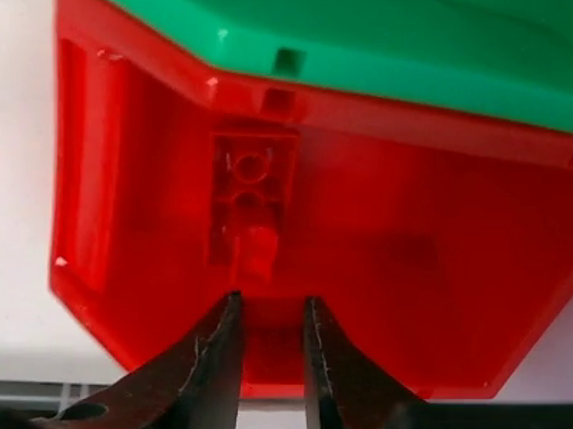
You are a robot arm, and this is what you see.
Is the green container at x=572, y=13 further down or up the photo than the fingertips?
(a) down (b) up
(b) up

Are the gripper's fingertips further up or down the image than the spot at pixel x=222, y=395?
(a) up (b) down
(a) up

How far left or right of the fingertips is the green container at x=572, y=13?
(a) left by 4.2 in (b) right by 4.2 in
(b) right by 4.2 in

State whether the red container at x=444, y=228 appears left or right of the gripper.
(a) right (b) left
(a) right

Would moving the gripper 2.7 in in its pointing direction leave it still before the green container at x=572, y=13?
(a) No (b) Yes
(b) Yes

